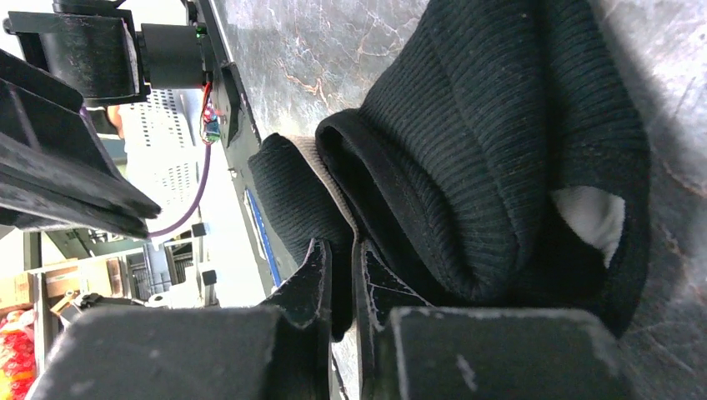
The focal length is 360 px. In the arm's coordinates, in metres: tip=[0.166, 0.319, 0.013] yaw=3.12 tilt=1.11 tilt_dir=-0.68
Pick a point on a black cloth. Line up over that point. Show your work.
Black cloth: pixel (494, 121)
Going straight down, the gripper lands at: (347, 241)
Error right in the image ~ 0.068 m
Error up in the image ~ 0.054 m
Image right, in the arm's axes = (cos(yaw), sin(yaw)) = (cos(3.12), sin(3.12)) = (-1.000, 0.022)
Image up, in the arm's axes = (-sin(yaw), cos(yaw)) = (-0.022, -1.000)
Move = error right * image right + error up * image up = 0.068 * (-1.000, 0.022) + 0.054 * (-0.022, -1.000) = (-0.069, -0.053) m
New position = tip + move = (0.166, 0.319) + (-0.069, -0.053) = (0.097, 0.266) m
Distance to move = sqrt((-0.069)**2 + (-0.053)**2) = 0.087 m
Lined up already (within 0.02 m)? 0.087 >= 0.02, so no
